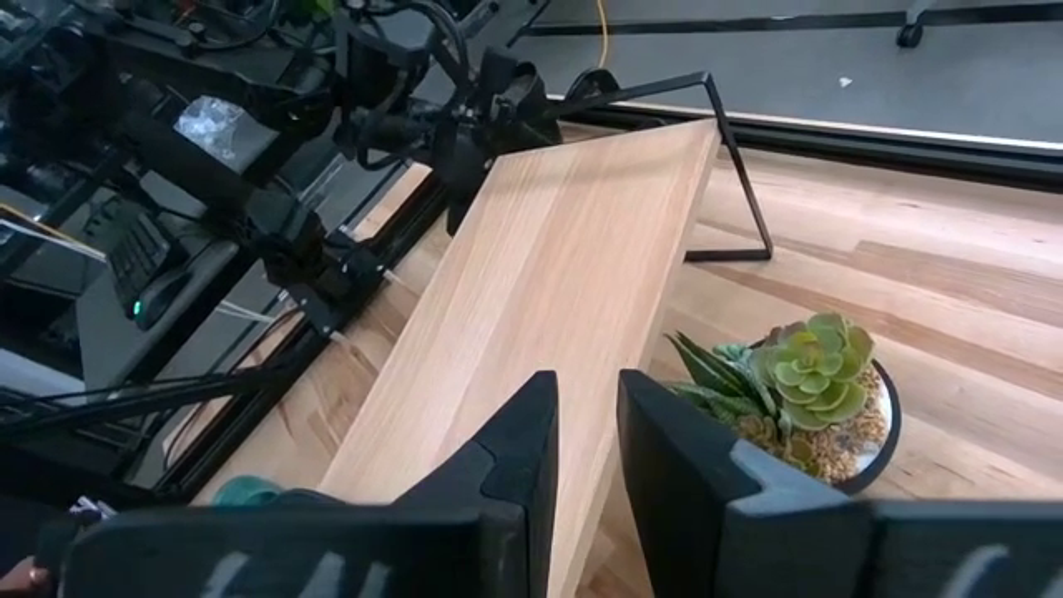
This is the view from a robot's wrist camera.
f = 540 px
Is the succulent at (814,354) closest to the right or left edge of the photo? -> Right
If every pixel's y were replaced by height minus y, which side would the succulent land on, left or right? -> Right
